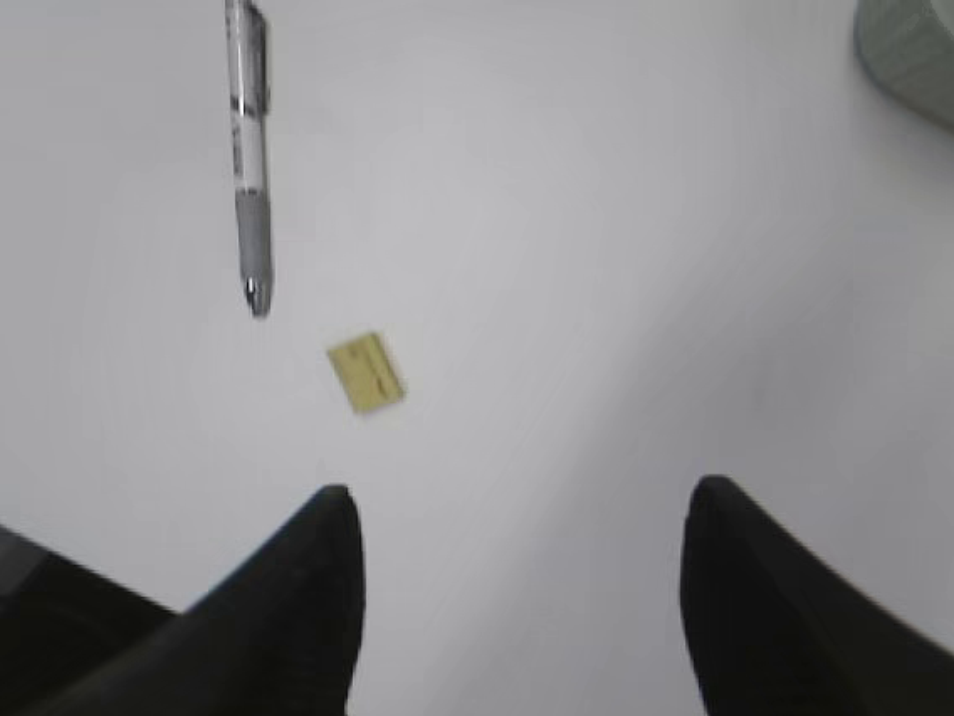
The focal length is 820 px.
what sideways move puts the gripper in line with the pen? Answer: To line the gripper up with the pen, it needs to move 4.2 inches left.
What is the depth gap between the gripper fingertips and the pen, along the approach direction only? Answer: To be level with the pen, the gripper must still advance 10.3 inches.
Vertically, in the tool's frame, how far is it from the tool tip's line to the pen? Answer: In the wrist view, the vertical jog that puts the tool tip in line with the pen is 1.8 inches up.
